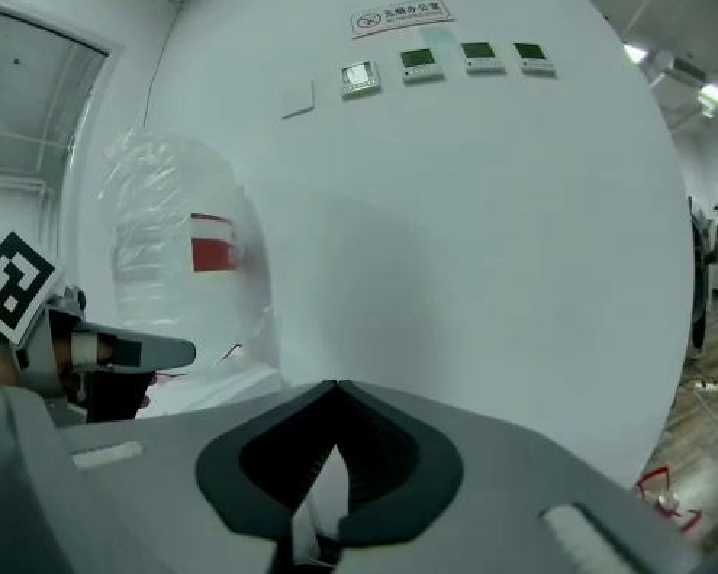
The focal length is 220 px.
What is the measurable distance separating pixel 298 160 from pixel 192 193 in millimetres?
222

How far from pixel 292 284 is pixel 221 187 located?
0.776 feet

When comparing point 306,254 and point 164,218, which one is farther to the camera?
point 306,254

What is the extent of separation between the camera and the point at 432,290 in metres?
0.356

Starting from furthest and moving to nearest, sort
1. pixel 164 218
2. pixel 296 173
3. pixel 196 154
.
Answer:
pixel 296 173 > pixel 196 154 > pixel 164 218

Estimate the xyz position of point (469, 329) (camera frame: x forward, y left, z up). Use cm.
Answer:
(34.3, -18.2, -7.1)

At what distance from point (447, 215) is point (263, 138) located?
0.447 meters

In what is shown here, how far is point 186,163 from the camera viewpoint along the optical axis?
278 mm

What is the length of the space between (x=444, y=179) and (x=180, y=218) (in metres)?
0.433

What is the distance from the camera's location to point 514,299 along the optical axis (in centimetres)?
31.7

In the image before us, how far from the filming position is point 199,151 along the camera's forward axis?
299 millimetres

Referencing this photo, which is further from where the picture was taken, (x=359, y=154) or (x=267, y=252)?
(x=267, y=252)

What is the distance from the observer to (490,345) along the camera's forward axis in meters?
0.333

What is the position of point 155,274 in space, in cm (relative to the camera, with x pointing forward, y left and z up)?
(25.8, 30.9, 1.6)

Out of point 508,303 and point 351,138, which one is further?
point 351,138

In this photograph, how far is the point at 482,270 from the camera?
329mm

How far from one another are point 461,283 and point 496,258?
69 millimetres

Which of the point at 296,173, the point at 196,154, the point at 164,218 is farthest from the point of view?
the point at 296,173

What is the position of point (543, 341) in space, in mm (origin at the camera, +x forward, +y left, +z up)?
(304, -306, -92)

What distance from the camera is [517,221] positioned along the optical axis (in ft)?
0.997

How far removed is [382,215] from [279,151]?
0.284 metres

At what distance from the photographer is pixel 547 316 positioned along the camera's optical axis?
299 millimetres

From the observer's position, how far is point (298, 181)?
0.413 meters
